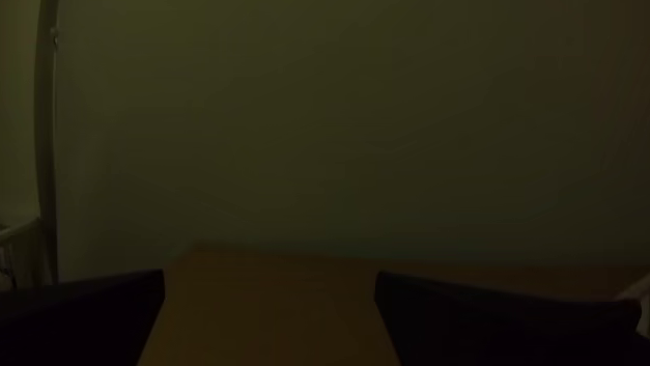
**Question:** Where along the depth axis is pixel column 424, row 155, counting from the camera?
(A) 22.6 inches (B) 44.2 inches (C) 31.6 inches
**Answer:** A

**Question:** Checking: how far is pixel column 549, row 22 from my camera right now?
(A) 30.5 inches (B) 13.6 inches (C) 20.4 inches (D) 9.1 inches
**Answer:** C

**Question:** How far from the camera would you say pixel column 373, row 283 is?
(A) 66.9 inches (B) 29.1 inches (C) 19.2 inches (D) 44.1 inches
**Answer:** C

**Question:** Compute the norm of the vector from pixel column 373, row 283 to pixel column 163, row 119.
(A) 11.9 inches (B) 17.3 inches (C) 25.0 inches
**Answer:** B

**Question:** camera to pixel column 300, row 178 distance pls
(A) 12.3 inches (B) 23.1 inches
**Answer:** B

